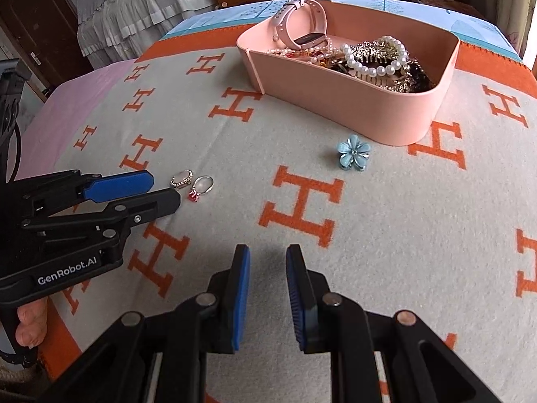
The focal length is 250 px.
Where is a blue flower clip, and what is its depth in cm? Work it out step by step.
Location: (353, 152)
Opposite edges: (337, 151), (369, 153)
Span in the image = √((369 − 337)² + (153 − 151)²) = 32 px
Actual span ≈ 2.0 cm
Depth = focal length × actual span ÷ span in the image = 250 × 2.0 ÷ 32 = 15.6 cm
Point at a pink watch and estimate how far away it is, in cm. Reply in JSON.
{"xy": [299, 22], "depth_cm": 23.5}
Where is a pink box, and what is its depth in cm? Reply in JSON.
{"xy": [347, 103], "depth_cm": 15.1}
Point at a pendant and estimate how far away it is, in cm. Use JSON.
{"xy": [182, 178], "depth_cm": 18.7}
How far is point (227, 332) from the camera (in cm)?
6.9
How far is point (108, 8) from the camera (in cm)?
111.8
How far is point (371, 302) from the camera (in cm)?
11.0
